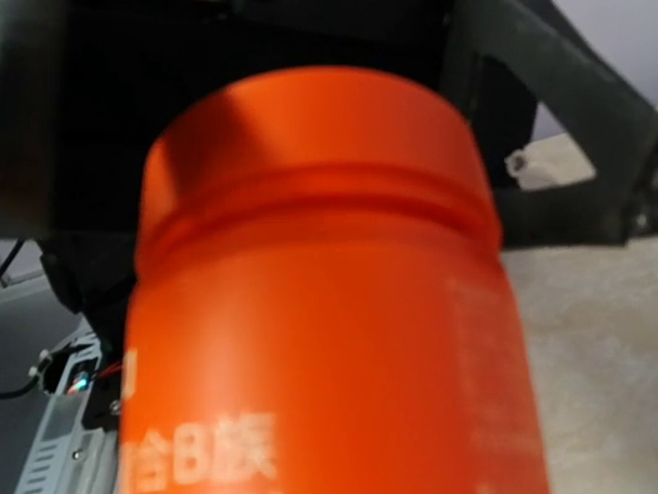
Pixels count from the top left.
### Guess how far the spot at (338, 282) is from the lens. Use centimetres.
Roughly 6.2 cm.

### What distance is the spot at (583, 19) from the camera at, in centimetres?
Roughly 65.2 cm.

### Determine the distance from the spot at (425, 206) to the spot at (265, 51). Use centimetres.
Roughly 7.9 cm.

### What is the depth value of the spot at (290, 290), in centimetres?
Roughly 6.2 cm.

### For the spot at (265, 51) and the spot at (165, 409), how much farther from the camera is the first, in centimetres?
Roughly 7.2 cm.

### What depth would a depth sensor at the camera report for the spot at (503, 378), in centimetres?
Roughly 6.5 cm.

